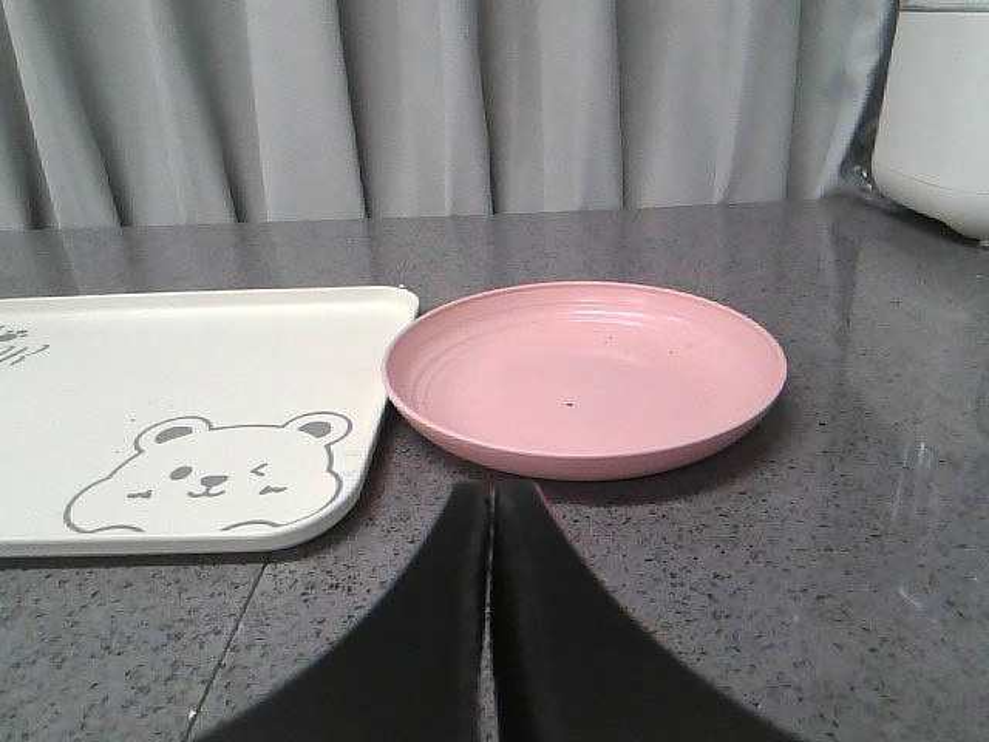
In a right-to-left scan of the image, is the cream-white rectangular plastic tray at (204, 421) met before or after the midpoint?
after
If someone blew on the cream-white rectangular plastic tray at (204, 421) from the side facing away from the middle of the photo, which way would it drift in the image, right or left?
right
